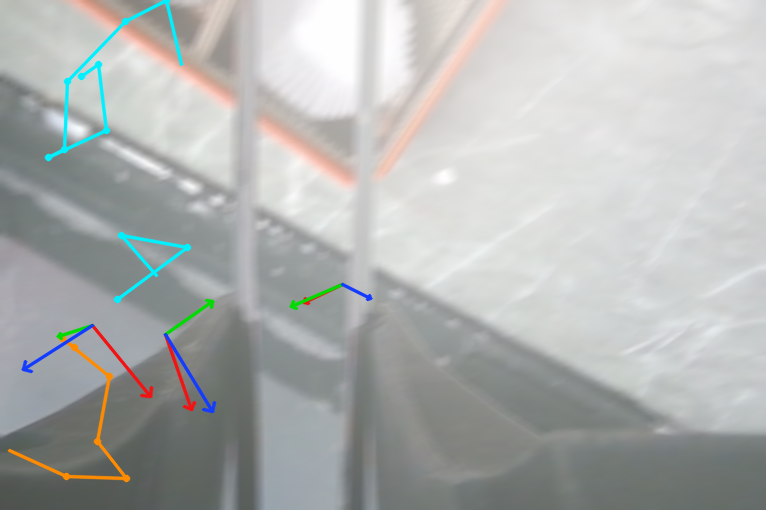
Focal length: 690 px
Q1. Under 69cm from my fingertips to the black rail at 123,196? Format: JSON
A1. {"estimate": true}

